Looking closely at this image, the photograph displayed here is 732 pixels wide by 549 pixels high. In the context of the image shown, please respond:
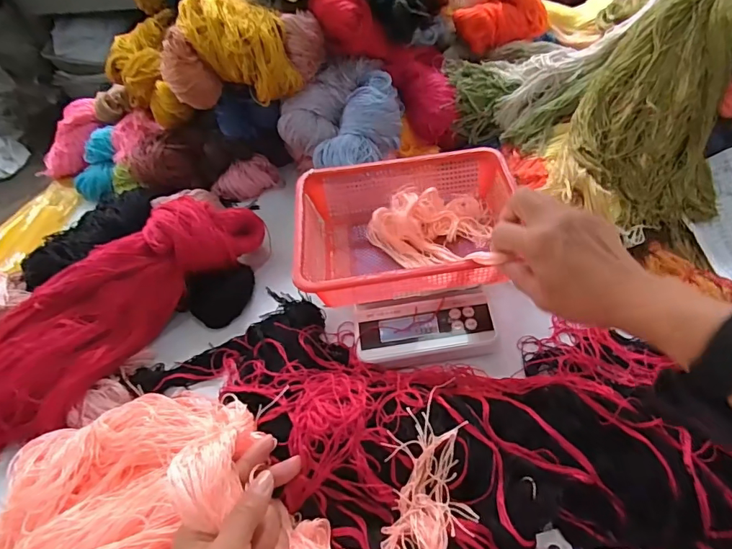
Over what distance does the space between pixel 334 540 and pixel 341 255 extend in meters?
0.303

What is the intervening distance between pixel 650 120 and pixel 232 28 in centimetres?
53.1

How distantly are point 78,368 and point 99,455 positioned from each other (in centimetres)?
10.3

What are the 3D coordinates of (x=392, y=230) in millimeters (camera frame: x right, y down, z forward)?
(33, -53, 542)

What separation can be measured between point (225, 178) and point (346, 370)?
0.386m

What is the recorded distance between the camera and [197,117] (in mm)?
730

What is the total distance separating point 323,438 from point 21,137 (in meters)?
2.606

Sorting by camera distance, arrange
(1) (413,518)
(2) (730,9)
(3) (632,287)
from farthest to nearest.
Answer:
(2) (730,9) → (1) (413,518) → (3) (632,287)

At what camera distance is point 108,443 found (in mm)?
444

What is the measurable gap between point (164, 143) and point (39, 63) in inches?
87.79

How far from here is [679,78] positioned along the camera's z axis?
20.06 inches

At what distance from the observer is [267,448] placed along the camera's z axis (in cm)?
38.8

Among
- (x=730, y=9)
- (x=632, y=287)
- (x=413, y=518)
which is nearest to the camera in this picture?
(x=632, y=287)

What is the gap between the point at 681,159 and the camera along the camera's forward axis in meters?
0.537

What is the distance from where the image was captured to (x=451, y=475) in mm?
372

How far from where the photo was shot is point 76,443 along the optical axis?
17.51 inches

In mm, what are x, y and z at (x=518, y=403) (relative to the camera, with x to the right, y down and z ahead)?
(141, 118, 407)

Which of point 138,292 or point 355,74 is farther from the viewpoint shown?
point 355,74

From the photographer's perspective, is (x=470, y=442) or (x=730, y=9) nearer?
(x=470, y=442)

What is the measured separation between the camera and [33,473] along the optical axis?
416 millimetres

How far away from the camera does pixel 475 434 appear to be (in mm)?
388

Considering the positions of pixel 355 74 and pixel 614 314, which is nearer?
pixel 614 314

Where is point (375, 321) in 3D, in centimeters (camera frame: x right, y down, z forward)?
(1.2, 5.1, 49.7)
